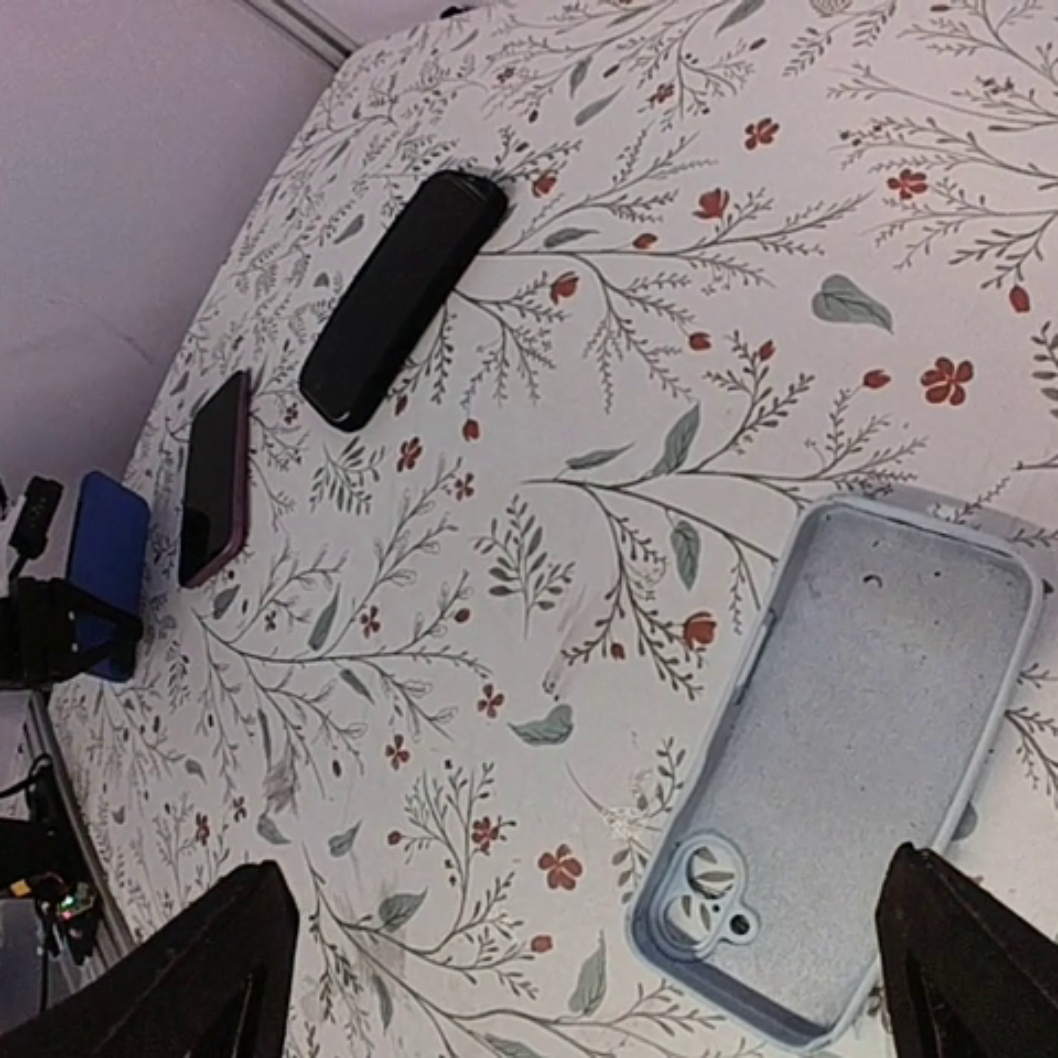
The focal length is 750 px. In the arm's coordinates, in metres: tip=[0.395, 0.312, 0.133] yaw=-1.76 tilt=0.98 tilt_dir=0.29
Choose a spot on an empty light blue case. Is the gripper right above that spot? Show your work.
Empty light blue case: at (847, 750)
Spot straight below the gripper: (839, 848)
Offset right in the image ~ 0.005 m
Offset up in the image ~ 0.028 m
Image right, in the arm's axes = (cos(yaw), sin(yaw)) = (cos(-1.76), sin(-1.76)) = (-0.188, -0.982)
Image up, in the arm's axes = (-sin(yaw), cos(yaw)) = (0.982, -0.188)
Move = offset right * image right + offset up * image up = 0.005 * (-0.188, -0.982) + 0.028 * (0.982, -0.188) = (0.027, -0.010) m
Goal = tip + move = (0.395, 0.312) + (0.027, -0.010) = (0.422, 0.302) m
Distance to move = sqrt(0.027**2 + (-0.010)**2) = 0.029 m
Lined up (within 0.02 m)? 0.029 >= 0.02, so no
